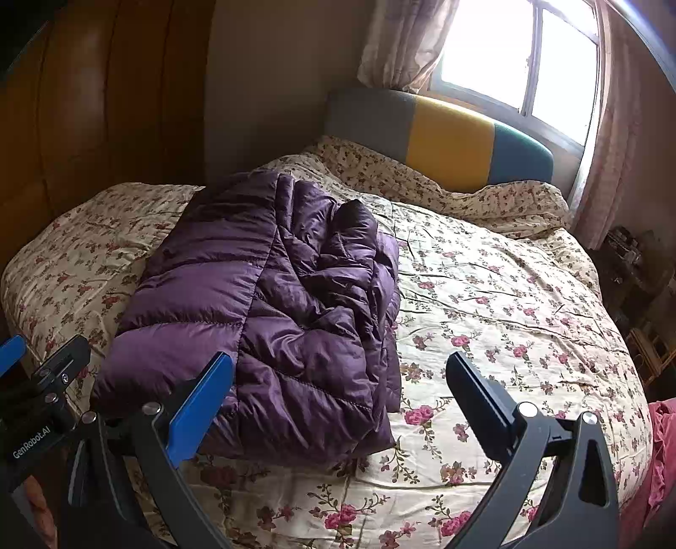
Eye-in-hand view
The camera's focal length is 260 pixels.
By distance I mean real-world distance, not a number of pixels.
distance from pixel (129, 163) to pixel (245, 116) is roughly 73 cm
Out of the cream bedspread at (507, 304) and pixel (257, 99), closest to the camera is the cream bedspread at (507, 304).
Out of pixel (129, 163) and pixel (455, 242), the one further from the camera is pixel (129, 163).
From where the picture was taken, the headboard at (448, 144) is about 91 cm away.
Measured from the camera, pixel (380, 182) is 100 cm away.
Relative to the camera, pixel (245, 116) sits at a depth of 125 cm.
The estimated depth of pixel (287, 113) from the camera is 120 cm.
